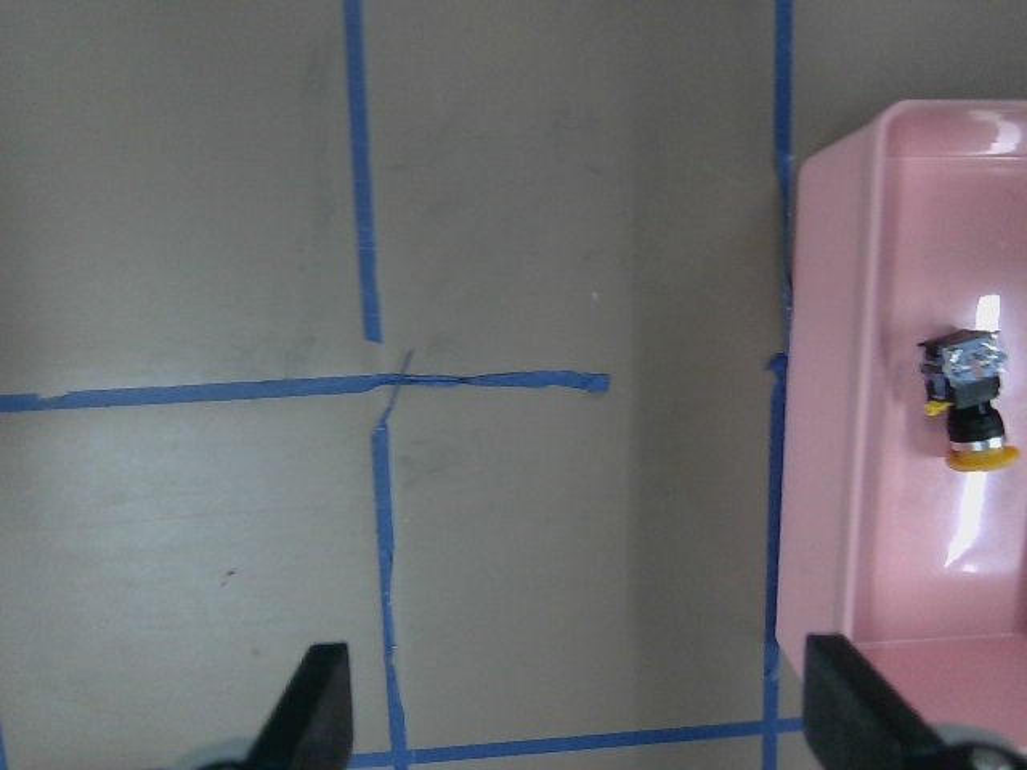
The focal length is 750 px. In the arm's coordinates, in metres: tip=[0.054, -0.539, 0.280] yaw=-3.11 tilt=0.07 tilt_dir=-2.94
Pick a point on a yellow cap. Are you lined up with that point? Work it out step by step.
Yellow cap: at (992, 457)
Spot straight below the gripper: (510, 443)
Offset right in the picture: about 0.273 m
Offset up in the picture: about -0.014 m
Picture right, in the arm's axes = (cos(yaw), sin(yaw)) = (cos(-3.11), sin(-3.11)) = (-1.000, -0.032)
Picture up, in the arm's axes = (-sin(yaw), cos(yaw)) = (0.032, -1.000)
Move = offset right * picture right + offset up * picture up = 0.273 * (-1.000, -0.032) + (-0.014) * (0.032, -1.000) = (-0.273, 0.005) m
Goal = tip + move = (0.054, -0.539) + (-0.273, 0.005) = (-0.219, -0.534) m
Distance to move = sqrt((-0.273)^2 + 0.005^2) = 0.273 m
Lined up (within 0.02 m)? 0.273 >= 0.02, so no
